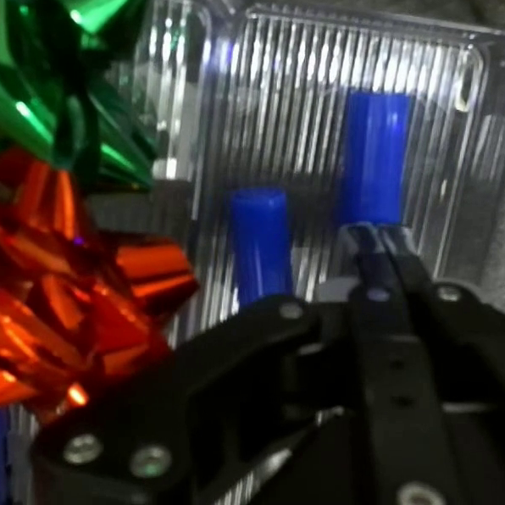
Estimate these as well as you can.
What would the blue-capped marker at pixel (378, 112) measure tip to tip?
It comes to about 32 mm.

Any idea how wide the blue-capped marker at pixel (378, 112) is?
The blue-capped marker at pixel (378, 112): about 15 mm.

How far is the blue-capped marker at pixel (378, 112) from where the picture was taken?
Close to 153 mm.

